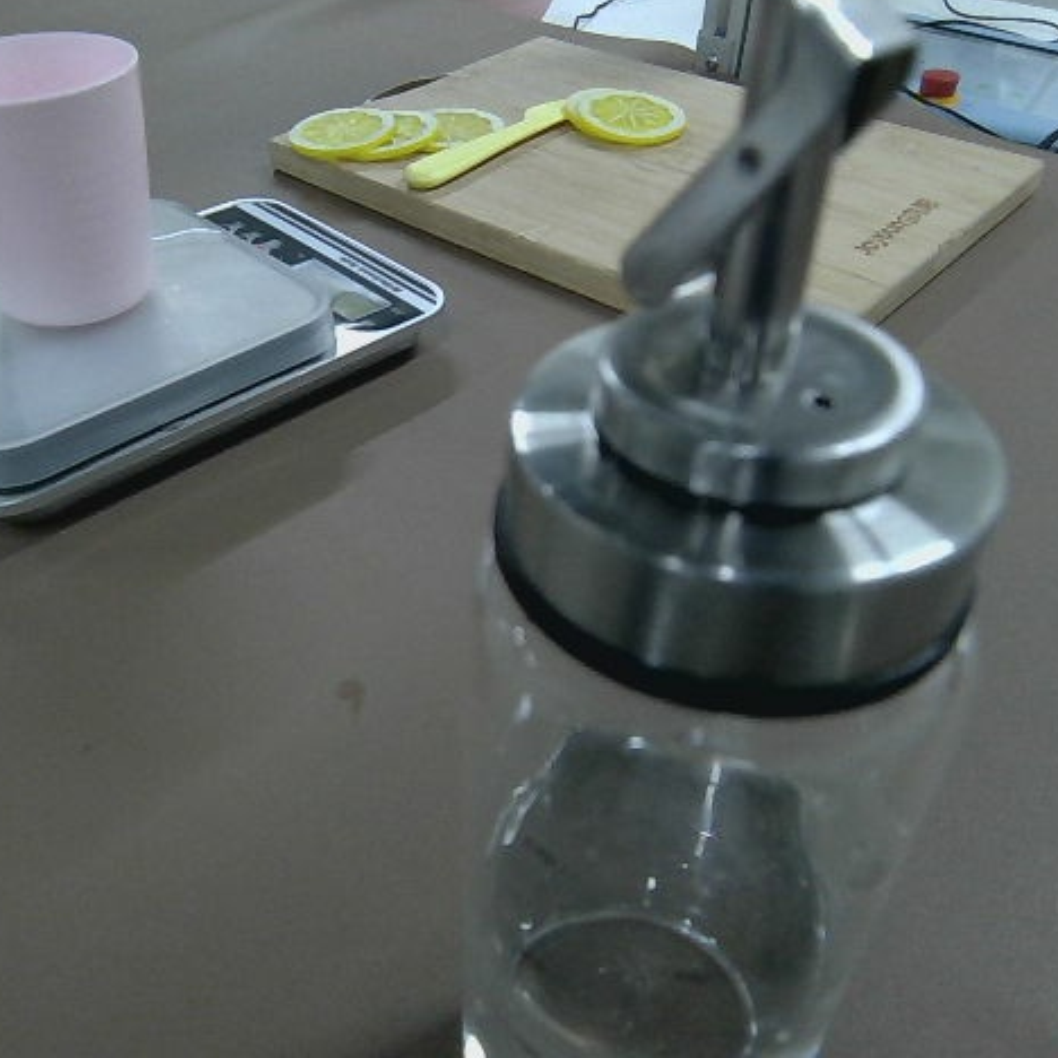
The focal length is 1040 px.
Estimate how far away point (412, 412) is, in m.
0.40
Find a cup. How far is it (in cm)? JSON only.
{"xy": [25, 120], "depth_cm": 31.8}
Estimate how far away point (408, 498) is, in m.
0.36
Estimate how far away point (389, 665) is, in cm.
30.4
